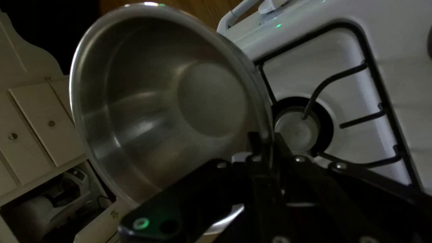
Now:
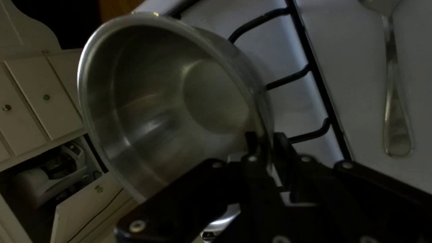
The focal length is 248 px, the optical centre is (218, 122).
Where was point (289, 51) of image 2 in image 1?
[360, 92]
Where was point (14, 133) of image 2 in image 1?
[21, 161]
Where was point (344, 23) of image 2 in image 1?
[412, 72]
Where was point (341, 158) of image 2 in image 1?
[405, 177]
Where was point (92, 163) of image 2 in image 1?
[96, 187]
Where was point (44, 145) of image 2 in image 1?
[50, 173]
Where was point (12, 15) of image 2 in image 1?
[15, 43]
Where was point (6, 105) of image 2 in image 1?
[12, 134]
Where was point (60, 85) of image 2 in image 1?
[63, 111]
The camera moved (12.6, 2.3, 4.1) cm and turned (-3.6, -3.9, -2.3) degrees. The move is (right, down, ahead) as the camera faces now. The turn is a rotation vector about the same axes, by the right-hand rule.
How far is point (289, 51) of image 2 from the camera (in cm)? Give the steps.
Same point in image 1: (360, 92)
Lens distortion: small
Corrected for the turn = (360, 92) rotated by (3.6, 3.9, 2.3) degrees = (386, 81)
Disparity in x = 386 - 289 = 97 px
Pixels from centre = 386 - 218 = 168 px
Depth = (focal length * move right - pixels from centre * move ahead) / disparity = (248 * 12.6 - 168 * 4.1) / 97 = (3124.8 - 688.8) / 97 = 2436 / 97 = 25.1 cm
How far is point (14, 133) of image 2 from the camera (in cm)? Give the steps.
Same point in image 1: (21, 161)
Lens distortion: small
Corrected for the turn = (21, 161) rotated by (3.6, 3.9, 2.3) degrees = (47, 137)
Disparity in x = 47 - 14 = 33 px
Pixels from centre = 47 - 218 = -171 px
Depth = (focal length * move right - pixels from centre * move ahead) / disparity = (248 * 12.6 - (-171) * 4.1) / 33 = (3124.8 - (-701.1)) / 33 = 3825.9 / 33 = 115.9 cm
